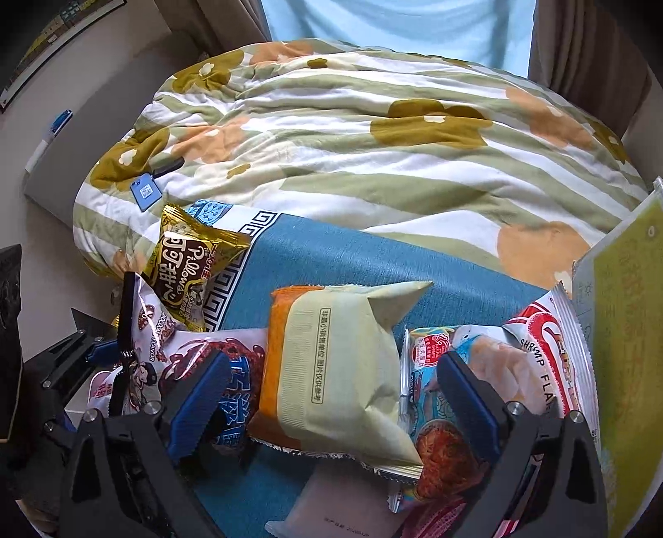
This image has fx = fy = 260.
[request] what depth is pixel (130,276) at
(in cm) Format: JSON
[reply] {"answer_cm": 11.5}
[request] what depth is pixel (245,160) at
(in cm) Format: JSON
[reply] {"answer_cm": 52.0}
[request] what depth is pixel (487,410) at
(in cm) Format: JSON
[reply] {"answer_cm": 6.2}
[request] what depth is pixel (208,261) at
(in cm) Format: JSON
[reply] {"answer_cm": 17.1}
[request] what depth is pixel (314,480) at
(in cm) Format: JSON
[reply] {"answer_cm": 11.3}
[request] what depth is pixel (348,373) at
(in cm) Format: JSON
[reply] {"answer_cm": 9.7}
